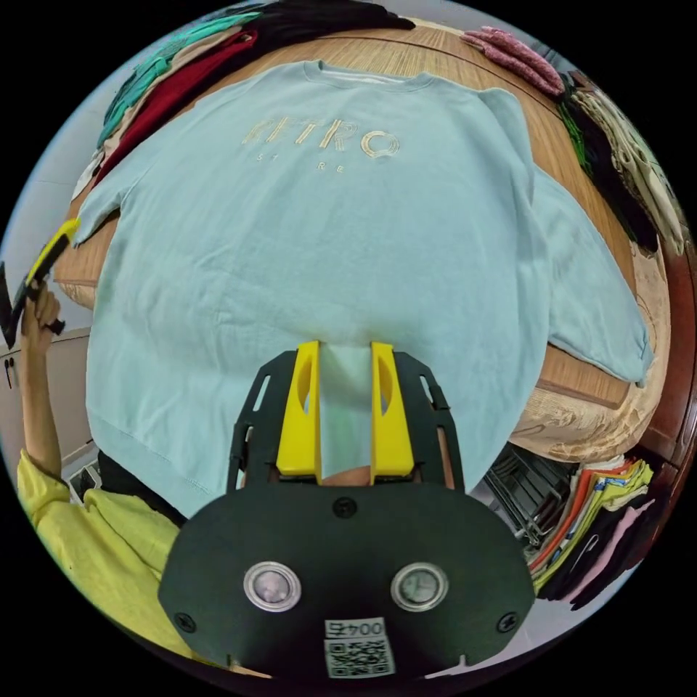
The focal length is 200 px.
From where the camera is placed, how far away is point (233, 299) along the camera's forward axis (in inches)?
7.91

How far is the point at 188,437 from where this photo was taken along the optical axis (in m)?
0.251

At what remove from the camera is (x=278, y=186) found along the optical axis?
179 mm

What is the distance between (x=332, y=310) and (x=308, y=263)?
55mm

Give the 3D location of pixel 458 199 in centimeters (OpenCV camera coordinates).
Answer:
(12.5, -17.7, 17.4)

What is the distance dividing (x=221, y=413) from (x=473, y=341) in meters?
0.333

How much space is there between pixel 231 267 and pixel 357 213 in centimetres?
15.1

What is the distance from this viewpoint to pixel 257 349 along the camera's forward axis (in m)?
0.213

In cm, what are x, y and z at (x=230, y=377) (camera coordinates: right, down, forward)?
(-15.3, 3.1, 23.3)

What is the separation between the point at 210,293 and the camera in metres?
0.200

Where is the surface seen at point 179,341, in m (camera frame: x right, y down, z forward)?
(-0.235, -0.016, 0.221)

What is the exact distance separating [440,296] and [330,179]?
0.585 feet

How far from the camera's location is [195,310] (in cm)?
20.5

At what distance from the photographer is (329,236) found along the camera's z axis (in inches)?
7.42

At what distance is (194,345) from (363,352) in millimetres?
218

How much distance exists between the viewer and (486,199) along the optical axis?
0.170 m

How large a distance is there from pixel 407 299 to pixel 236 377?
222 mm

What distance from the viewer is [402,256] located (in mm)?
188
